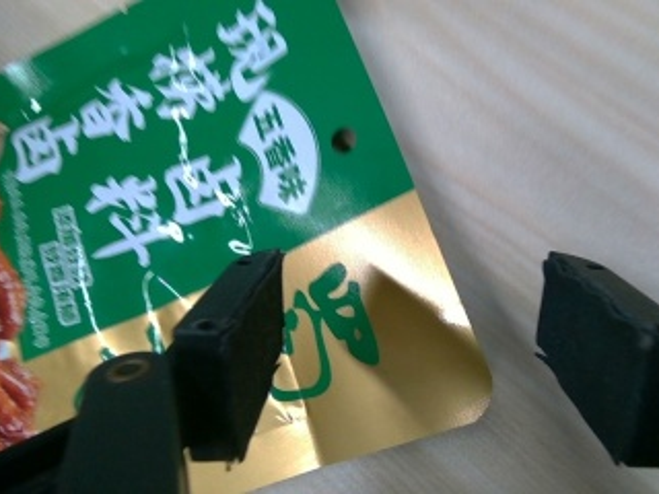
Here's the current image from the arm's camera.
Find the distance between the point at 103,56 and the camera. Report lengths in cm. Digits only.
16
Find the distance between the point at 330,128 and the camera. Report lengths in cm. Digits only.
13
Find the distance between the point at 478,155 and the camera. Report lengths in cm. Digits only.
13
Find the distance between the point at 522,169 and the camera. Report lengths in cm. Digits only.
12
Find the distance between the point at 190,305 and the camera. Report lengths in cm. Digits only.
14
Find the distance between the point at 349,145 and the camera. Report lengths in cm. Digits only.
13
